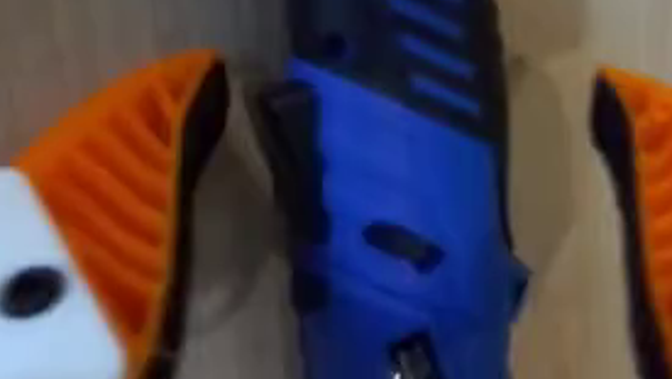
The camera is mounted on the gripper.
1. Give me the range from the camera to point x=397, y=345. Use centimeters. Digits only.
20.9
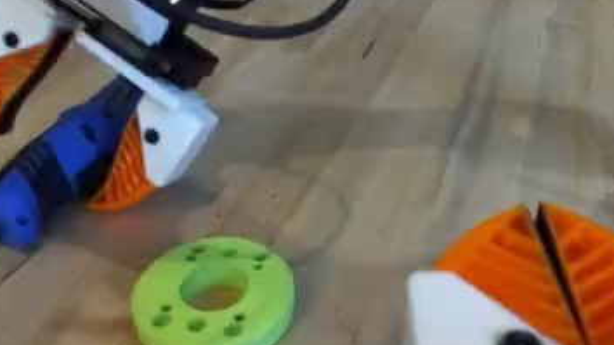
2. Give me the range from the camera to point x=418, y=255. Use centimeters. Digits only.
40.9
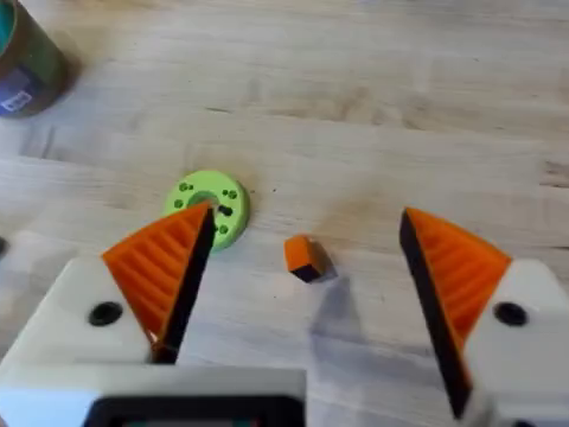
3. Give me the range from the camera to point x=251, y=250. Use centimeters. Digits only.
45.7
